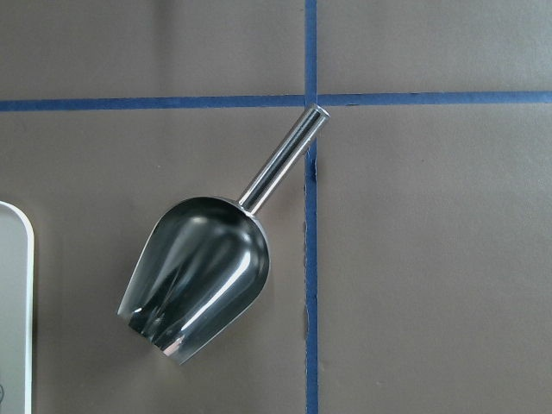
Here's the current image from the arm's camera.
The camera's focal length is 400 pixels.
How far do you reckon the surface at column 463, row 319 is from the surface at column 366, row 376? Reply in plain English.
Answer: Estimated: 0.096 m.
What's the camera depth reading for the surface at column 479, row 387? Reply in plain English.
Answer: I'd say 0.340 m.
What is the direct line distance between the surface at column 479, row 387 and the surface at column 248, row 252? Reply in plain English.
Answer: approx 0.230 m
